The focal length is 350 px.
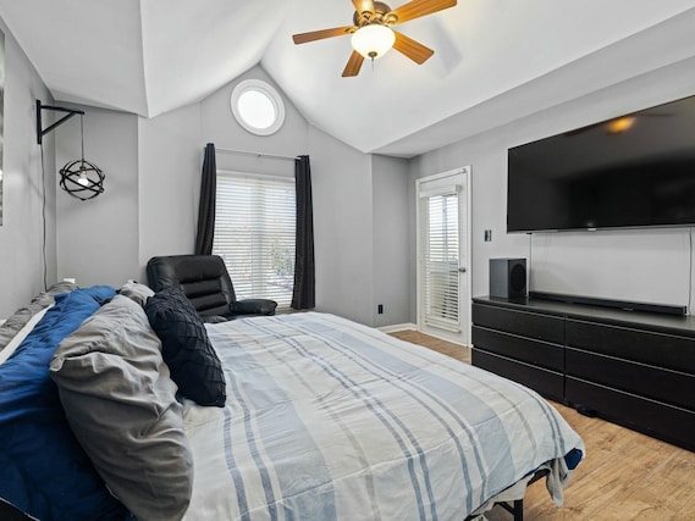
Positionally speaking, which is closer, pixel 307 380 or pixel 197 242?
pixel 307 380

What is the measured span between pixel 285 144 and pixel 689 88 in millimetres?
3650

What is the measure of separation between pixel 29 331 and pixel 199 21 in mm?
2370

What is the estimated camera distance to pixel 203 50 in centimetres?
286

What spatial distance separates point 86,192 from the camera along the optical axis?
3107 millimetres

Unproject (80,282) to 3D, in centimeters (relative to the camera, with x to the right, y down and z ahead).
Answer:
(-244, 20, 312)

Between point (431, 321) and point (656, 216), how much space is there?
8.54 feet

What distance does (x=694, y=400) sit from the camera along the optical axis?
2.08 m

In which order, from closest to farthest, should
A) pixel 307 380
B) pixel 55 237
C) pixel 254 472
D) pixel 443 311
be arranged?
pixel 254 472, pixel 307 380, pixel 55 237, pixel 443 311

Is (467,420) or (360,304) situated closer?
(467,420)

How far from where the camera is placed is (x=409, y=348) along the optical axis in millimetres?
1787

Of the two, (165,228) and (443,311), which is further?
(443,311)

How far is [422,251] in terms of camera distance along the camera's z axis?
4772mm

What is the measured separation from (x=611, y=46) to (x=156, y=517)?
3175 millimetres

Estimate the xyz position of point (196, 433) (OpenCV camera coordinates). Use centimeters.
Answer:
(-44, 50, 100)

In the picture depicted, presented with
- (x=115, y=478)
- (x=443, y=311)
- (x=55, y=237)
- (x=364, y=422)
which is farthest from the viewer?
(x=443, y=311)

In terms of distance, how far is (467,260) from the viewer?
13.5 ft

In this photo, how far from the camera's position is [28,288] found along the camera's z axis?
2.29 m

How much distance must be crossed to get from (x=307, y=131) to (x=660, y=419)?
14.0 ft

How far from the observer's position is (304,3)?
10.4 ft

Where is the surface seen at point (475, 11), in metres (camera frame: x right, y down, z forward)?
(0.90, -1.76, 2.55)

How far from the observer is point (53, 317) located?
1.12m

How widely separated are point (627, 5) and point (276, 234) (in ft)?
11.8
